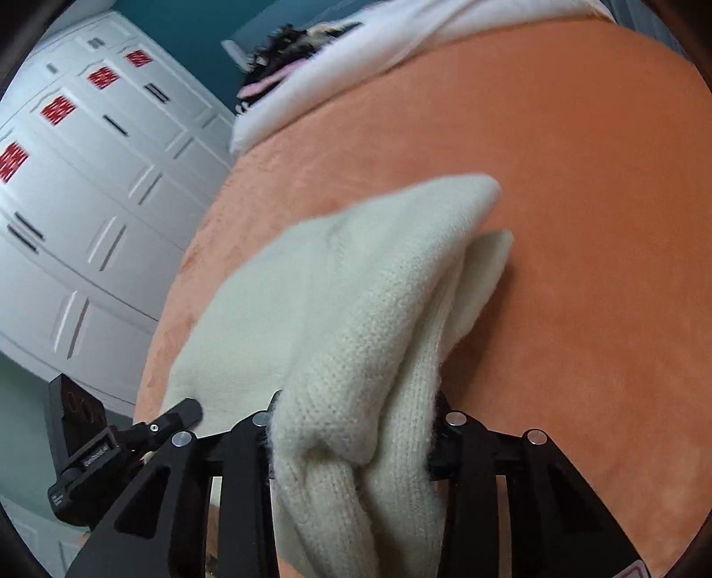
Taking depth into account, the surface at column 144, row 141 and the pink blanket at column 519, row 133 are 69.0 in apart.
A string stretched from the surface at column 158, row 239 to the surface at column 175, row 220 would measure 6.3 in.
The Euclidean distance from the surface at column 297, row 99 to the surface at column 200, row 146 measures 44.7 in.
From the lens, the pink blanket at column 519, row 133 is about 8.4 in away.
